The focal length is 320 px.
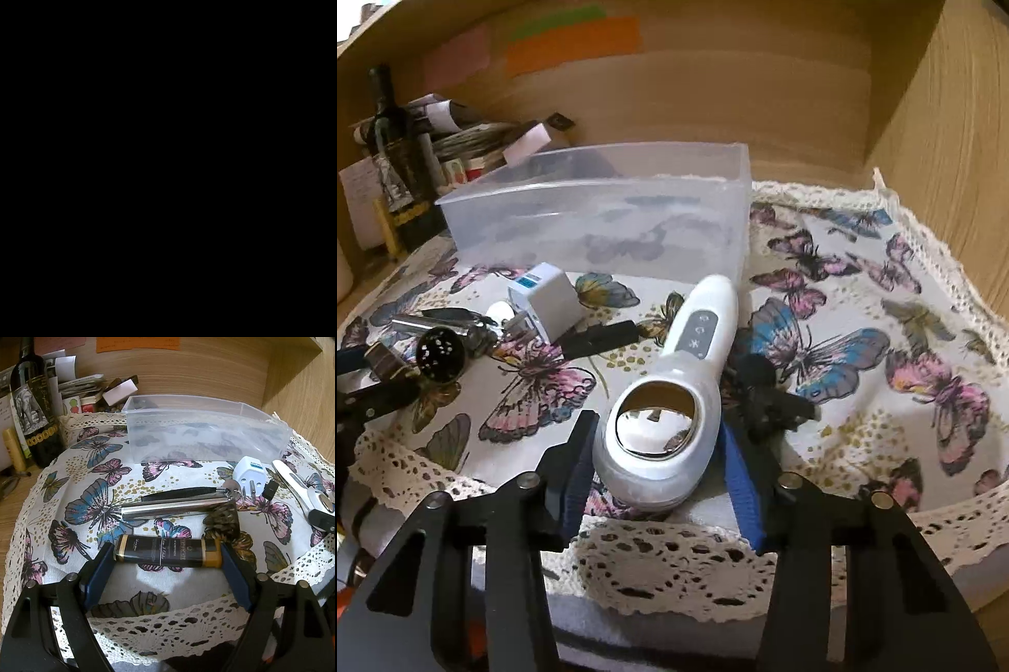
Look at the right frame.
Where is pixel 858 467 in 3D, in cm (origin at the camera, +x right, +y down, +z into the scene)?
(8.0, 5.5, 11.1)

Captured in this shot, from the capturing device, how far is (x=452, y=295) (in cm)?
22.0

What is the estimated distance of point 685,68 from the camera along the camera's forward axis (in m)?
0.309

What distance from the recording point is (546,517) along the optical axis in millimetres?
61

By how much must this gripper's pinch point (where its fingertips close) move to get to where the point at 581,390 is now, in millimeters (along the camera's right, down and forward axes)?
(-39, -13, 23)

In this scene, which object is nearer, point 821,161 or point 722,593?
point 722,593

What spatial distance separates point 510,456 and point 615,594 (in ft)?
0.250

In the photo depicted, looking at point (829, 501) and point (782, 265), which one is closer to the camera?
point (829, 501)

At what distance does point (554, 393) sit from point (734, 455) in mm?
99

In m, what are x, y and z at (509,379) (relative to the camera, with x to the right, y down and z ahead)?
(-0.088, 0.023, 0.156)

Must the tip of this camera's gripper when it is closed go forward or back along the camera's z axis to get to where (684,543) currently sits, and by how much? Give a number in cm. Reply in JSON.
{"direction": "back", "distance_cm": 3.6}

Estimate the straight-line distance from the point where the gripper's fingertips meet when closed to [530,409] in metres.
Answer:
0.065

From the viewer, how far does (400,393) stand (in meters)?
0.131

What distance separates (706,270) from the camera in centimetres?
20.4

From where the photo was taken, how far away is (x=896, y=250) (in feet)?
0.867

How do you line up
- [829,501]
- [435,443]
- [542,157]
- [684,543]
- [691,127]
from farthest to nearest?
[691,127] → [542,157] → [435,443] → [684,543] → [829,501]

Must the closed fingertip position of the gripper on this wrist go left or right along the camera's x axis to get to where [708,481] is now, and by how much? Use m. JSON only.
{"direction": "right", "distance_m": 0.019}

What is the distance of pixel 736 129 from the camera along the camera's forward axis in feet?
1.189

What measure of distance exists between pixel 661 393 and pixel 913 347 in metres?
0.160

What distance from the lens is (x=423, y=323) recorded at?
0.578 ft

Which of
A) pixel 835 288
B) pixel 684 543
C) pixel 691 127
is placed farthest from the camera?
pixel 691 127

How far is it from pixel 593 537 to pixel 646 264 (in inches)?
6.62

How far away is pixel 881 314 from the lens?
6.61 inches

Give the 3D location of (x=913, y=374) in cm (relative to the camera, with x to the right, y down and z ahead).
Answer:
(14.1, 2.1, 14.7)

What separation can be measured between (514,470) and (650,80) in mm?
453

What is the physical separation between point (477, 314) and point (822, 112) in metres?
0.463

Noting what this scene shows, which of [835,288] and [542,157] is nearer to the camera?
[835,288]
